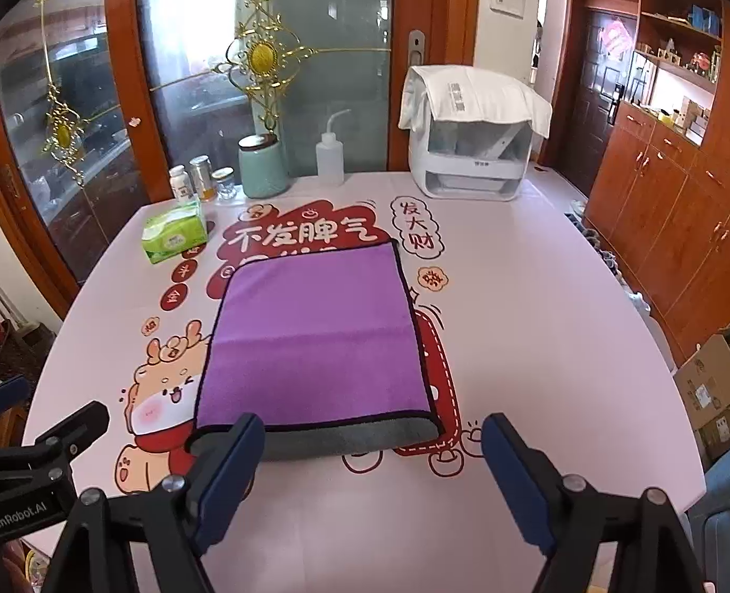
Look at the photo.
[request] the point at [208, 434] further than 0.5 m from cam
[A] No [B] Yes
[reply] A
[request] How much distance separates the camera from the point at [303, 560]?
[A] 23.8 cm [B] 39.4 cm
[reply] A
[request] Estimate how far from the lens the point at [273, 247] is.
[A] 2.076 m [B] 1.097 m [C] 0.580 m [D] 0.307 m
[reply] C
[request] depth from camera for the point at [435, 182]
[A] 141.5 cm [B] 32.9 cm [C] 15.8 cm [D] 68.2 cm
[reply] D
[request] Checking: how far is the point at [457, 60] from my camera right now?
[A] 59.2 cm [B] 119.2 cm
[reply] A
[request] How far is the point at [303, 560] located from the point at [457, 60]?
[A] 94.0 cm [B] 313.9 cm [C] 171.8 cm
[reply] A
